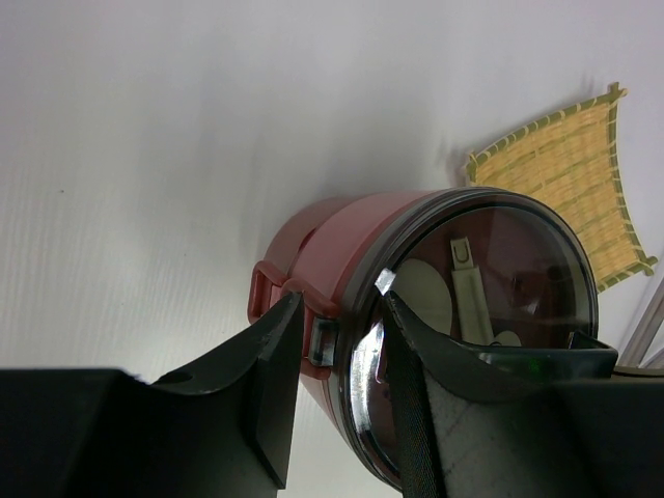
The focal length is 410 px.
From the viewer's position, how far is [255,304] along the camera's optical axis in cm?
24.0

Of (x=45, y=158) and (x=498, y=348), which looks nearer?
(x=498, y=348)

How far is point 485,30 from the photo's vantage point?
371 mm

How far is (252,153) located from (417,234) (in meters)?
0.188

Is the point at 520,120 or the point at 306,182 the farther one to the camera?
the point at 520,120

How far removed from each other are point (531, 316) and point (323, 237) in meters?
0.114

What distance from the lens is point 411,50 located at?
34.5 cm

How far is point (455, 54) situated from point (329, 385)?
1.064 ft

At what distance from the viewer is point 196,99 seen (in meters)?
0.286

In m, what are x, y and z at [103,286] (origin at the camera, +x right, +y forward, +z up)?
(-0.161, 0.276, -0.026)

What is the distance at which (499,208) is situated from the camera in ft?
0.576

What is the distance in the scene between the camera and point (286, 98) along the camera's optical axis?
0.310 m

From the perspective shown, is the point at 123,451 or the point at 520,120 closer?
the point at 123,451

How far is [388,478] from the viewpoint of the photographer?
168mm

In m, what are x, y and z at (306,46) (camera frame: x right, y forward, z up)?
(-0.024, 0.311, 0.157)

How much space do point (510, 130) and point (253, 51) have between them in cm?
25.4

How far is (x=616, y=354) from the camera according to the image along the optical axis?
6.49 inches

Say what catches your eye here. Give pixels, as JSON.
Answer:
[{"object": "clear domed lid", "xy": [488, 259]}]
